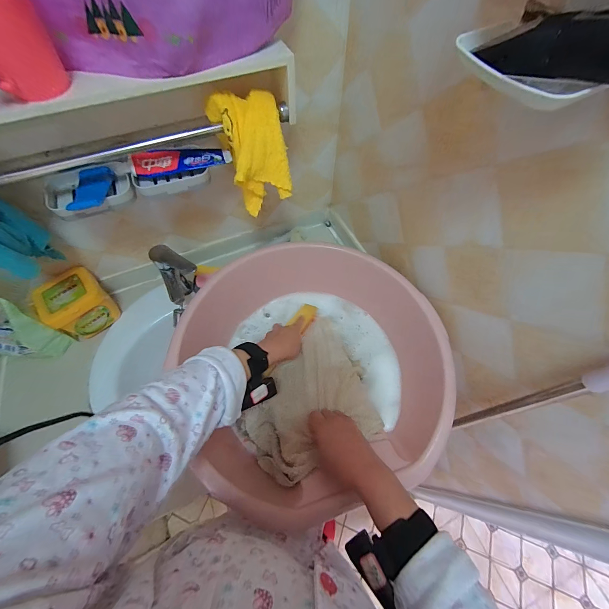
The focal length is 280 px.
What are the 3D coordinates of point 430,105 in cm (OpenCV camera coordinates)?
(17.8, -28.2, 39.2)

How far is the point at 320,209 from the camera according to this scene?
0.822 m

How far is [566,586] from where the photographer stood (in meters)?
1.031

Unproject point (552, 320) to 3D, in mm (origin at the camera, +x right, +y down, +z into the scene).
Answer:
(303, 19, 346)

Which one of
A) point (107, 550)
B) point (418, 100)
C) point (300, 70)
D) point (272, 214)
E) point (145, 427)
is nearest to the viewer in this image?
point (107, 550)

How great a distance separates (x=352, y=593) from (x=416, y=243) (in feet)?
1.622

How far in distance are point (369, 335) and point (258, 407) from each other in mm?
279

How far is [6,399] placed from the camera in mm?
614

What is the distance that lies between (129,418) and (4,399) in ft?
1.981

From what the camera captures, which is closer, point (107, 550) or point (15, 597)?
point (15, 597)

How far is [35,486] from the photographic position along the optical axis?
7.45 inches

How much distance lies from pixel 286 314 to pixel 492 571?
1.257 metres

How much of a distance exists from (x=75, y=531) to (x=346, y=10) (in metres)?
0.725

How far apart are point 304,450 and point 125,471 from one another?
25.6cm

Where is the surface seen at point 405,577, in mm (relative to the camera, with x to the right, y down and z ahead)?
(97, 263, 281)

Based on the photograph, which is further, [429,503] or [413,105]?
[429,503]

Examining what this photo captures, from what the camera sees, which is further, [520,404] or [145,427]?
[520,404]

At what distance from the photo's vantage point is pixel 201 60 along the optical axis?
0.360 m

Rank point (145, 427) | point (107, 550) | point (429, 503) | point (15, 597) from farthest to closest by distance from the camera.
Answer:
point (429, 503)
point (145, 427)
point (107, 550)
point (15, 597)

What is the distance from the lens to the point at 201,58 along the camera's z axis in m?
0.360

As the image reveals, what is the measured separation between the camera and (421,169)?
458mm

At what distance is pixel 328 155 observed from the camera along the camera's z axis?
69.0 cm

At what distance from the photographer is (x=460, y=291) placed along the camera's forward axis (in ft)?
1.539
